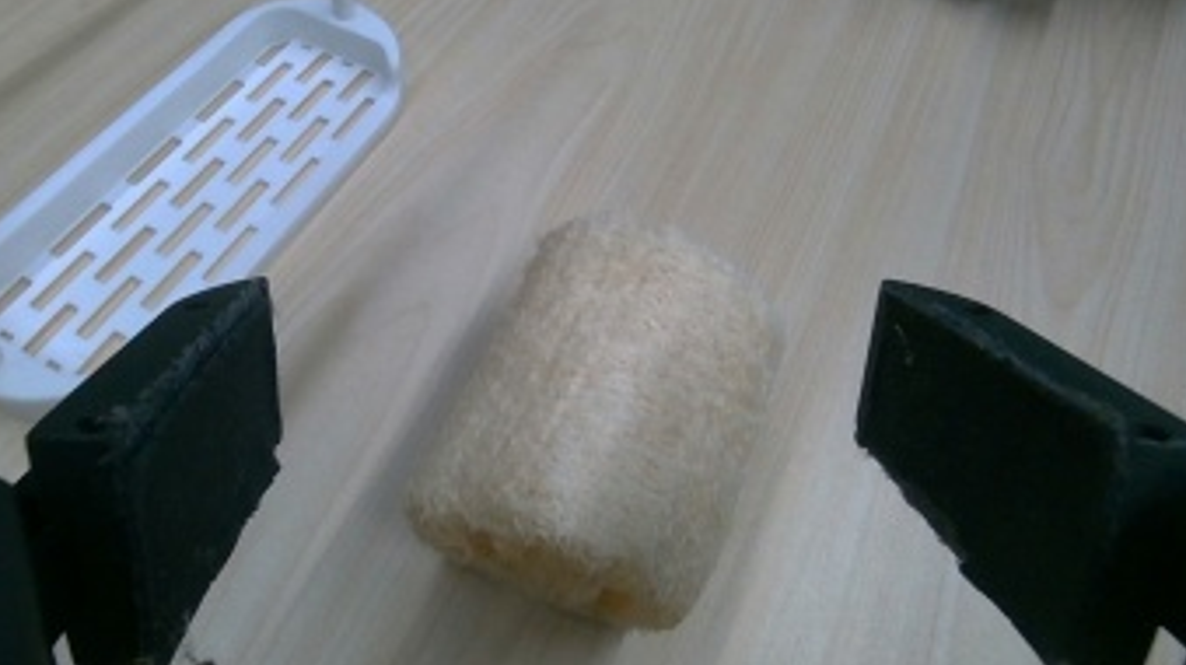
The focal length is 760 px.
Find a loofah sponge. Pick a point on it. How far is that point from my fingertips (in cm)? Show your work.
Where the fingertips would meet: at (568, 323), depth ≈ 11.4 cm
Loofah sponge: at (582, 470), depth ≈ 13.6 cm
Ahead = object depth - fingertip depth = 13.6 - 11.4 = 2.2 cm
Right of the fingertips ≈ 0.4 cm
Down from the fingertips ≈ 2.8 cm
Distance = √(ahead² + right² + down²) = √(2.2² + 0.4² + 2.8²) = 3.6 cm
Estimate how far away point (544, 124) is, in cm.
26.4
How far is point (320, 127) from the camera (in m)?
0.258
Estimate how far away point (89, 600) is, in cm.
6.6
